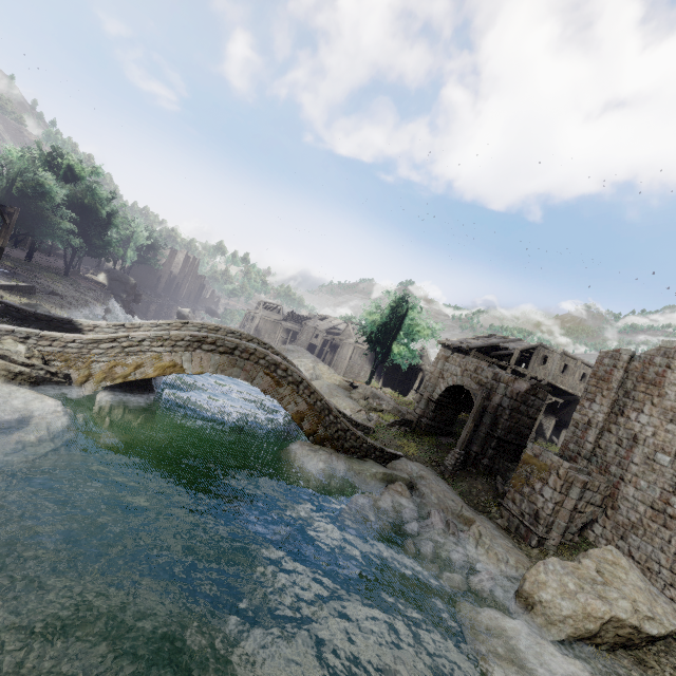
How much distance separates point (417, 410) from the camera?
83.1ft

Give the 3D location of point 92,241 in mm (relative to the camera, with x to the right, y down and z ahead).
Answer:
(-27337, -10758, 37625)

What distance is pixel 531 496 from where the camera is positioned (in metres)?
14.4

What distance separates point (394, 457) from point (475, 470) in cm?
467

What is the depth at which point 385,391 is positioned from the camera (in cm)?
4325

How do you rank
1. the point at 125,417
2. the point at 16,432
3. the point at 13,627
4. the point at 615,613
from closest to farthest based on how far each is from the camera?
the point at 13,627 < the point at 615,613 < the point at 16,432 < the point at 125,417

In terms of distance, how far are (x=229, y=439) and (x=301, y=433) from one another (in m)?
4.46

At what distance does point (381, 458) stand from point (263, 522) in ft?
28.4

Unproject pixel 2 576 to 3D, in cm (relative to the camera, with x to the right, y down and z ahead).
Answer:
(-671, 477, 677)

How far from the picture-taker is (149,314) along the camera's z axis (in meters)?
51.8

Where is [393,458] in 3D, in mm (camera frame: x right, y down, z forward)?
(3102, 6765, 18906)

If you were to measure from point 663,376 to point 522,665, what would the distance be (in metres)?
12.4

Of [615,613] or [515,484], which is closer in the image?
[615,613]

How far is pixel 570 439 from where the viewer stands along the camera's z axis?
16.0m

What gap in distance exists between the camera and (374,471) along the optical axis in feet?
52.3

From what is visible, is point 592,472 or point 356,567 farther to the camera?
point 592,472

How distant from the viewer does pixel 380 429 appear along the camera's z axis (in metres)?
23.7

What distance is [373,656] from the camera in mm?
7969

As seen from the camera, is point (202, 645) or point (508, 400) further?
point (508, 400)

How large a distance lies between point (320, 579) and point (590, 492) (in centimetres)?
1173

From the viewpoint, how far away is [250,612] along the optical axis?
8164mm

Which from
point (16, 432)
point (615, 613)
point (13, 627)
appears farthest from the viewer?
point (16, 432)

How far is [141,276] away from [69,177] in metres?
39.1
